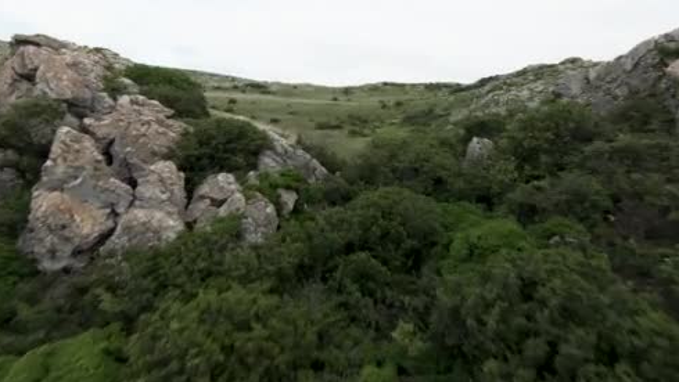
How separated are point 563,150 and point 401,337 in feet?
50.8

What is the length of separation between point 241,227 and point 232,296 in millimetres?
6818

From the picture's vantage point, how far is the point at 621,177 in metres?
21.8

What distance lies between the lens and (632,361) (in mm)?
11181

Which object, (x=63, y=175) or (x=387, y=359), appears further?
(x=63, y=175)

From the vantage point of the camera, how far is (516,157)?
86.9 feet

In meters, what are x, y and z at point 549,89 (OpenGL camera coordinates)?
(18.25, 8.85, -44.83)

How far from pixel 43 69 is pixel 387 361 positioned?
26237 mm

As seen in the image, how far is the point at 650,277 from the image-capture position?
54.6ft

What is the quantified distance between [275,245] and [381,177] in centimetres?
820

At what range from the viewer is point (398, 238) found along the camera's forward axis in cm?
2014

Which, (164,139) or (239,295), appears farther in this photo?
(164,139)

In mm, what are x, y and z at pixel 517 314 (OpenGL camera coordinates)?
(4247, -2953, -12412)

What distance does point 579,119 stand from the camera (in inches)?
1048

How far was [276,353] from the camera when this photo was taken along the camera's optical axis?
43.3 feet

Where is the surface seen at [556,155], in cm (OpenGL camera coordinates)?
(1079, 176, -2571)

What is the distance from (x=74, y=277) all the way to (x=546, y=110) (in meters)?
23.5

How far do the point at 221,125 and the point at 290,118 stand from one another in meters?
24.7

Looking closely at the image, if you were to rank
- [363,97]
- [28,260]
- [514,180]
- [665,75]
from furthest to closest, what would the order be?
[363,97], [665,75], [514,180], [28,260]

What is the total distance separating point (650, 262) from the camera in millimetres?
16931

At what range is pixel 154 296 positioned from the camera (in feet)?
56.1

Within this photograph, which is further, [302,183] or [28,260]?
[302,183]

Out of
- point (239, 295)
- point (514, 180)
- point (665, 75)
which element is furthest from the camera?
point (665, 75)
